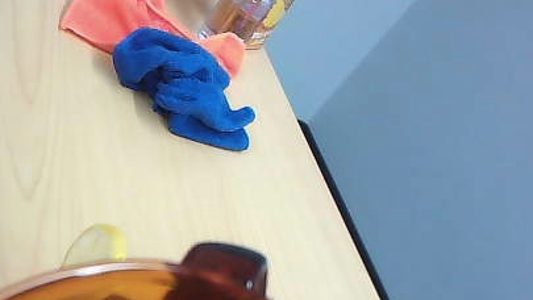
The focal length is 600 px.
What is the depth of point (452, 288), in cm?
181.6
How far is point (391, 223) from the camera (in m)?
2.080
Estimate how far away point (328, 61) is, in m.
2.395
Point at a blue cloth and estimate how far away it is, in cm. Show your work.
Position in the image: (161, 63)
Opposite edges: (129, 34), (247, 145)
Size in the image = √((247 − 129)² + (145 − 34)²) = 162 px
Real size ≈ 17.4 cm
Distance from the camera = focal length × real size ÷ size in the image = 600 × 17.4 ÷ 162 = 64.4 cm
